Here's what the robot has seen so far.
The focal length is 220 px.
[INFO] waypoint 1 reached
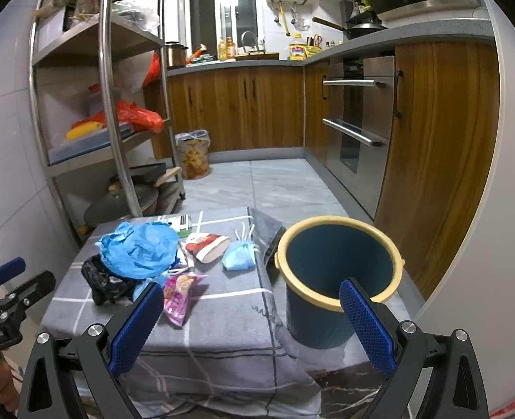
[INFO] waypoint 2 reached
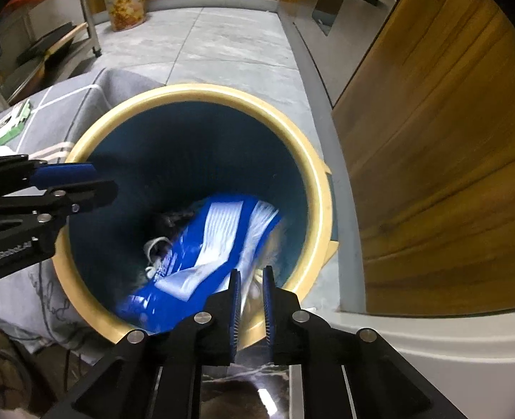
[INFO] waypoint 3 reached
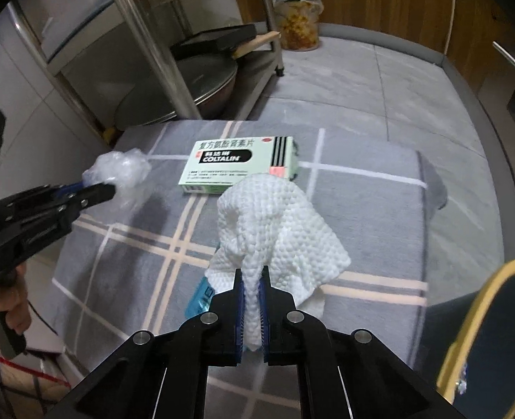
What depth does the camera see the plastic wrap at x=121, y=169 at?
6.9 inches
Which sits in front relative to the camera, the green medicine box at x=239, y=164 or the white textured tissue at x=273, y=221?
the white textured tissue
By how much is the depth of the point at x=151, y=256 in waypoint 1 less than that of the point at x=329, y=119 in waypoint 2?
5.0 inches
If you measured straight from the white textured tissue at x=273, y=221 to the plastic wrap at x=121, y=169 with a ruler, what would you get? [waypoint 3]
6.1 inches
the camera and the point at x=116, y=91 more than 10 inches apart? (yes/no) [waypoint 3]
yes
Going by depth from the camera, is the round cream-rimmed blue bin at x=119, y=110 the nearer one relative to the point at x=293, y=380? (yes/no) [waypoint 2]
yes
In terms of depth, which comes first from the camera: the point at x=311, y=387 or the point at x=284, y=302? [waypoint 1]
the point at x=311, y=387
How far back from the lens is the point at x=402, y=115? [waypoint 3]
22.3 inches
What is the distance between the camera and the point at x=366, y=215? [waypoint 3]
8.0 inches
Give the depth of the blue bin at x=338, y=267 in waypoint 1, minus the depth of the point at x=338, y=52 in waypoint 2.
6.0 inches
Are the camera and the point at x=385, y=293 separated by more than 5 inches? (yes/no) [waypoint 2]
yes
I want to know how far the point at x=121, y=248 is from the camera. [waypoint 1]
13.3 inches
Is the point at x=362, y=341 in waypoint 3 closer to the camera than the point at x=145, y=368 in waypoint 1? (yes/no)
yes
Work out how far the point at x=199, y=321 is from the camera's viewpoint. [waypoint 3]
2.8 inches
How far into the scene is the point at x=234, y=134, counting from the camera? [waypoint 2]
9.6 inches
